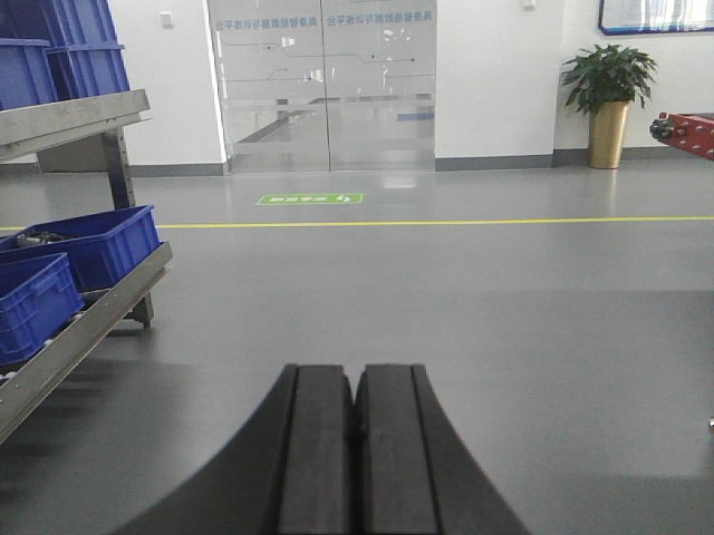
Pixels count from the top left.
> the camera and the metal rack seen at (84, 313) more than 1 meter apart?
yes
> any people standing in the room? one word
No
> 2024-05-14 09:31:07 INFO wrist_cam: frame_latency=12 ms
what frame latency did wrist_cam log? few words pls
12 ms
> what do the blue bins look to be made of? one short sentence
They look like they're made of plastic.
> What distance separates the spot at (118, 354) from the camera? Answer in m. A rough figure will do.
2.0 meters
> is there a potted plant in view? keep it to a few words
Yes, near the back wall
